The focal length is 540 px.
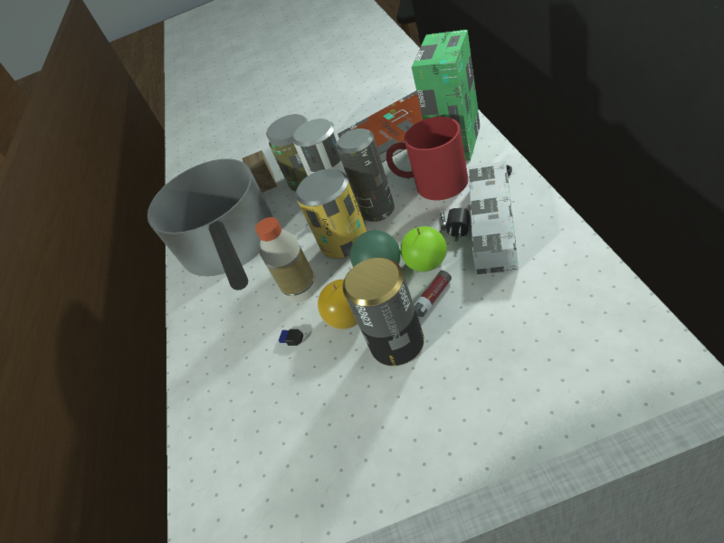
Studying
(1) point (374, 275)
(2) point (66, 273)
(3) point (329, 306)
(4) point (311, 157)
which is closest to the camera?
(1) point (374, 275)

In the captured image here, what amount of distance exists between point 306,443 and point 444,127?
483mm

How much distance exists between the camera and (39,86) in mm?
1159

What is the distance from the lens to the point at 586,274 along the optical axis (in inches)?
25.15

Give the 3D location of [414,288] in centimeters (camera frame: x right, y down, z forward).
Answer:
(6.9, 2.2, 69.8)

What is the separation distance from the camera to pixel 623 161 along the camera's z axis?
1.007 m

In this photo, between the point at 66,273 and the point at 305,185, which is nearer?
the point at 305,185

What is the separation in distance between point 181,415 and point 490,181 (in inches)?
19.86

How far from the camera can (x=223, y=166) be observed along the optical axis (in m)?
0.871

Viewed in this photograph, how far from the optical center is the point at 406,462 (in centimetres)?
54.5

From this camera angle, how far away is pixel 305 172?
0.869 metres

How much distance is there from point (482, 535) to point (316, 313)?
18.77 inches

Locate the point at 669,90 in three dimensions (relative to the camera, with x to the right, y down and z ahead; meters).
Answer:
(0.463, -0.273, 0.810)

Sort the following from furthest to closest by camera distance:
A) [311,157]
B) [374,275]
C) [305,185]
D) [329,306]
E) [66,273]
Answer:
[66,273] > [311,157] > [305,185] > [329,306] > [374,275]

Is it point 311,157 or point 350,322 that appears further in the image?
point 311,157

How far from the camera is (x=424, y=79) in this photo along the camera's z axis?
75.7 cm

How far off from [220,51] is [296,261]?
0.992 meters

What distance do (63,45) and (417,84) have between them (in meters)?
1.079

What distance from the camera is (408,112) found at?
0.951m

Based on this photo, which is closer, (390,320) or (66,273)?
(390,320)

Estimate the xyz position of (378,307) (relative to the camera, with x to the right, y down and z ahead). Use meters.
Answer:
(0.017, 0.036, 0.543)

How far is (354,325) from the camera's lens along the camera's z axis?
66.2 cm

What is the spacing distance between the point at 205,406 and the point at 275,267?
0.629 feet
